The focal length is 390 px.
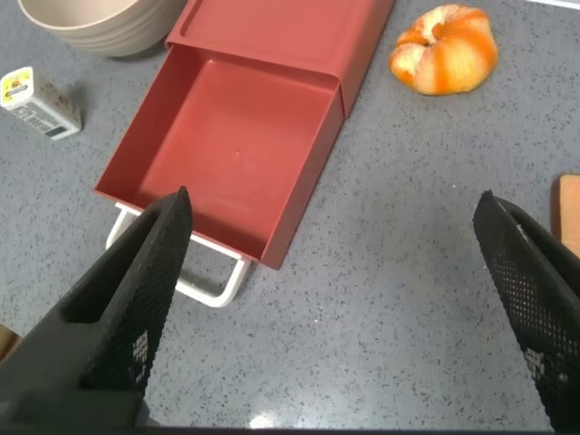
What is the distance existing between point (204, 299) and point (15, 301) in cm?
24.6

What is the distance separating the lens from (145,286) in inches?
3.61

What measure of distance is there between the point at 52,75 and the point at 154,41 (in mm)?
177

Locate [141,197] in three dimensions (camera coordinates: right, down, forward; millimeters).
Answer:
(-167, -22, 449)

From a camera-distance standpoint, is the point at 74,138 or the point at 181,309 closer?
the point at 181,309

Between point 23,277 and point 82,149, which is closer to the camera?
point 23,277

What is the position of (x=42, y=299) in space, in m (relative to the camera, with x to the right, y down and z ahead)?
(-0.273, 0.090, 0.439)

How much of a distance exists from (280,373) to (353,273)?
0.115 metres

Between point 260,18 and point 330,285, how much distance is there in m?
0.277

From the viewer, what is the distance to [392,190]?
0.392m

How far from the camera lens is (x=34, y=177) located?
1.632ft

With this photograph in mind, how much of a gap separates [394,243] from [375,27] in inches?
8.92

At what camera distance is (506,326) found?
1.080ft

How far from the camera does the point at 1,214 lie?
489 millimetres

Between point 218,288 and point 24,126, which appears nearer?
point 218,288

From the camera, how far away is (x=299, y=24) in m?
0.387

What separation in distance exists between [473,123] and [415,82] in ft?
0.239

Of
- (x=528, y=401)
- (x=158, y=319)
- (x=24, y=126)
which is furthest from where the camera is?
(x=24, y=126)

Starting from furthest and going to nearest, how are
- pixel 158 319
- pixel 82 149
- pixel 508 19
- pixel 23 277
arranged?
pixel 82 149 > pixel 23 277 > pixel 508 19 > pixel 158 319

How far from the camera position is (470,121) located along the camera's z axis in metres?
0.397

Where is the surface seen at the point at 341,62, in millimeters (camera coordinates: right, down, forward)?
(47, -142, 359)

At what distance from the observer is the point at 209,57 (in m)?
0.473

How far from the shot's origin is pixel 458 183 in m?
0.379
